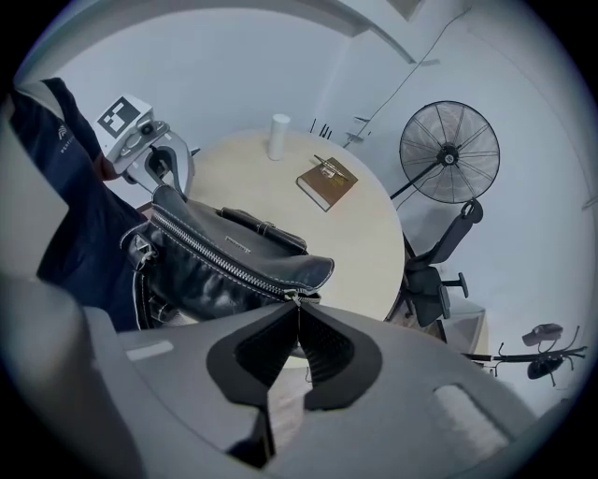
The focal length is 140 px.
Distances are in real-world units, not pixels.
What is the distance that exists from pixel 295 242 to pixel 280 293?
16.1cm

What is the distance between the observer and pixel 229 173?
0.466 metres

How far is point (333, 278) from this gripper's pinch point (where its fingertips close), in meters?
0.356

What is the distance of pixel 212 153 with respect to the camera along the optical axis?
1.558ft

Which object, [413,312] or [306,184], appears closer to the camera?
[306,184]

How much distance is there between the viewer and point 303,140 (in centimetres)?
63.0

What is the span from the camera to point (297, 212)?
0.482m

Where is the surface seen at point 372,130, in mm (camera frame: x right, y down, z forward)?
(793, -1138, 1234)

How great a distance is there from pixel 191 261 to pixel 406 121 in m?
1.780

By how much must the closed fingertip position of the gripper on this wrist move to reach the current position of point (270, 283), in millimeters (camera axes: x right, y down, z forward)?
(-17, -14, 5)

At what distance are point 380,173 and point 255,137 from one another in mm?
1507

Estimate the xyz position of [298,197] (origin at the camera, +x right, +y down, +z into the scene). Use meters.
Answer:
(-0.004, -0.135, 0.504)

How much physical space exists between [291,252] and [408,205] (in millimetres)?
1705

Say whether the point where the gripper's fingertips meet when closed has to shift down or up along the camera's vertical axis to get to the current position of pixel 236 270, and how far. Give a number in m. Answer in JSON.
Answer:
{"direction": "up", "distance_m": 0.024}

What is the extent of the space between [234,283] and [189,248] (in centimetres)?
4.9

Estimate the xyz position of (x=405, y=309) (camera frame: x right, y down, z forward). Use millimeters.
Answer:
(1215, 850, 1280)

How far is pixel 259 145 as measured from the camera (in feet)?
1.799

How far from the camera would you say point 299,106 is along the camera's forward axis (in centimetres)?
89.9

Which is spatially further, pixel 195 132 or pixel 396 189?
pixel 396 189

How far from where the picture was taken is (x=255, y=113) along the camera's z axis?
82.3 centimetres

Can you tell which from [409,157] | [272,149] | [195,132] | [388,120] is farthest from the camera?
[388,120]

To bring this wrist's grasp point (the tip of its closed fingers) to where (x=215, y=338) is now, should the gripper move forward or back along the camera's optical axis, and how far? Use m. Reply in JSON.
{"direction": "back", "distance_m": 0.056}

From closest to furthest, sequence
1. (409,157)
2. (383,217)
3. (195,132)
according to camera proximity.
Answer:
(383,217) → (195,132) → (409,157)

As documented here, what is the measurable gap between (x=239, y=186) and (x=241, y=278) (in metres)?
0.439

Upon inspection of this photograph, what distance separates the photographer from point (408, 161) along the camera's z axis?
90.6 cm

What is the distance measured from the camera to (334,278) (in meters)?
0.435
